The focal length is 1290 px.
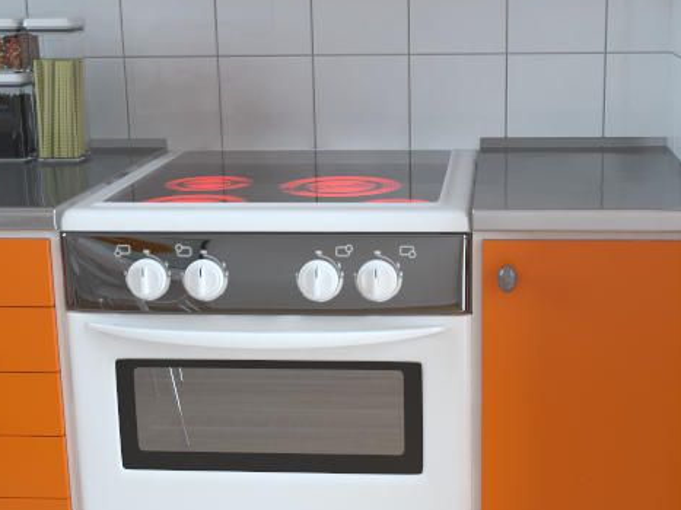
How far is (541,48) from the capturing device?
246 centimetres

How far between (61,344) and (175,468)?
0.26 meters

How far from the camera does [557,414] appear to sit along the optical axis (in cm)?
192

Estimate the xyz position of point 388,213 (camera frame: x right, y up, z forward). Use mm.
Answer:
(71, 60, 1890)

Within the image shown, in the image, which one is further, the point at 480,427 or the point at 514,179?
the point at 514,179

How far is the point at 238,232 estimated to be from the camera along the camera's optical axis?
1927 millimetres

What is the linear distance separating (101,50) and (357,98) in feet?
1.68

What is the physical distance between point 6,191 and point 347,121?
720 mm

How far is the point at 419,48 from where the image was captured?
2491 mm

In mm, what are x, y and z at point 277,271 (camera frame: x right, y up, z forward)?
(-92, -25, 1910)

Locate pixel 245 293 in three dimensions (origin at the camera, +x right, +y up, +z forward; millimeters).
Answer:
(-140, -58, 1919)

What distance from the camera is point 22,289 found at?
198cm

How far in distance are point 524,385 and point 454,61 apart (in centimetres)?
81

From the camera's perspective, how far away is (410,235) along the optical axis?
1.89 meters

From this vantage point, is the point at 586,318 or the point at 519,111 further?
the point at 519,111

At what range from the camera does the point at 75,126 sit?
2391 millimetres

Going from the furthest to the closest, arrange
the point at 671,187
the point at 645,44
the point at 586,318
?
the point at 645,44, the point at 671,187, the point at 586,318

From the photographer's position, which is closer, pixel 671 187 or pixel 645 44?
pixel 671 187

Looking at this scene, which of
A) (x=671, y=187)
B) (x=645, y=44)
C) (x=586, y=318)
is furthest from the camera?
(x=645, y=44)

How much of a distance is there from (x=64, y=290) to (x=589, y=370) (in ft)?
2.62

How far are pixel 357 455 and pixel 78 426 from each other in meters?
0.44

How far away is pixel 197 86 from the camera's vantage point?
8.40 feet

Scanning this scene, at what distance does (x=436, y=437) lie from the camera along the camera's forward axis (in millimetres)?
1950
